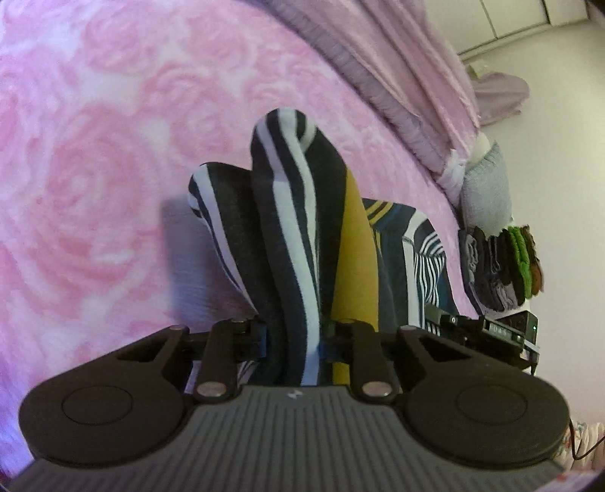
> is the striped sweater @ (299, 242) more distant from the lens than the pink bedspread @ (95, 151)
Write 1 for yes and 0 for no.
0
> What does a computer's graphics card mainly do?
It renders the images and video that are shown on the screen.
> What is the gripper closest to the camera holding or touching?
A striped piece of cloth
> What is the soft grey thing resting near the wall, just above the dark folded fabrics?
A grey pillow or cushion
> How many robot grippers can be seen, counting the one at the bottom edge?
There are two grippers in view.
